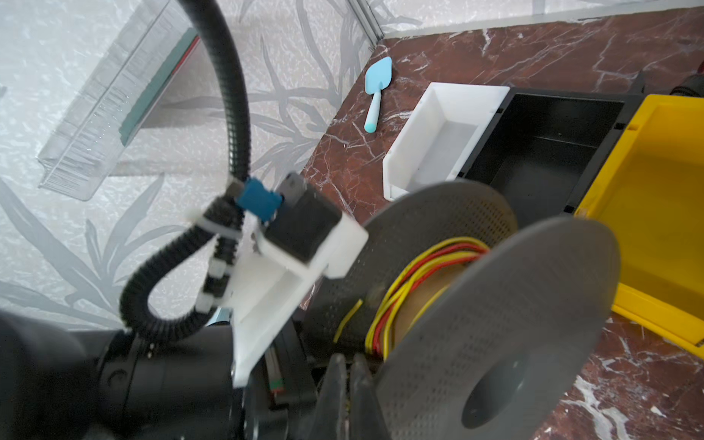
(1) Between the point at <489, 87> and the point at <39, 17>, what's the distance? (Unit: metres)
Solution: 0.664m
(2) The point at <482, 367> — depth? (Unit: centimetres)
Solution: 12.8cm
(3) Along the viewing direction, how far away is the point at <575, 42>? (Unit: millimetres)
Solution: 389mm
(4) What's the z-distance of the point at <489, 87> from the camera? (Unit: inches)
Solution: 13.8in
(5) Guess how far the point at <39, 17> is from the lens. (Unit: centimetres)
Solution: 36.7cm
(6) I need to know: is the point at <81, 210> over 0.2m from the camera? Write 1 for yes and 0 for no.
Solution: 1
